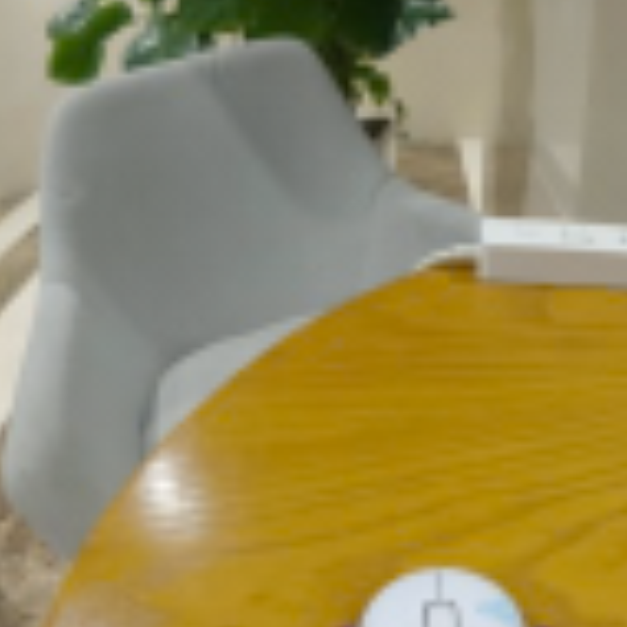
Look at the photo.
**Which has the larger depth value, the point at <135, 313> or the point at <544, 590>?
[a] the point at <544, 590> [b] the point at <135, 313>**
b

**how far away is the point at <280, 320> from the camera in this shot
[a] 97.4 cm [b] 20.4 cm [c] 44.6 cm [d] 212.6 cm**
a

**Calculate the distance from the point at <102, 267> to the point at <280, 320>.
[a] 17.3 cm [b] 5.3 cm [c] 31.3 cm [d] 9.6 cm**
c

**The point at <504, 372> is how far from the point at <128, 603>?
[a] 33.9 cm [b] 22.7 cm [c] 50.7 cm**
b

